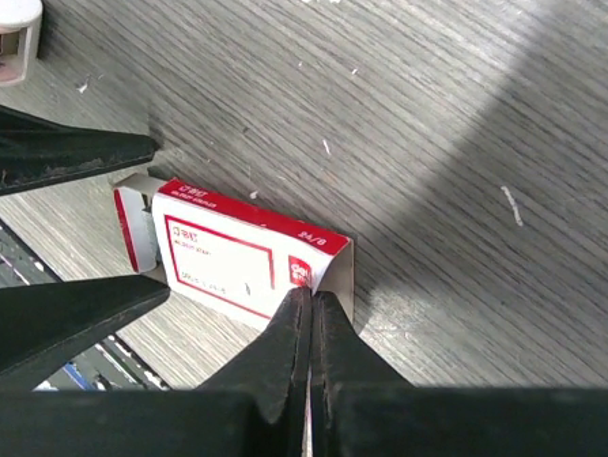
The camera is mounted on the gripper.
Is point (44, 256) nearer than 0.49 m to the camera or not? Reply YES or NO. YES.
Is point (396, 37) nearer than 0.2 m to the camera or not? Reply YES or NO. YES.
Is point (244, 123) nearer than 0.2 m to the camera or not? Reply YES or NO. YES.
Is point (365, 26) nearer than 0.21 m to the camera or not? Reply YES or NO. YES.
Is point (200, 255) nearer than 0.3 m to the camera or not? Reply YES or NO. YES.
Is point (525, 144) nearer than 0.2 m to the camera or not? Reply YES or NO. YES.
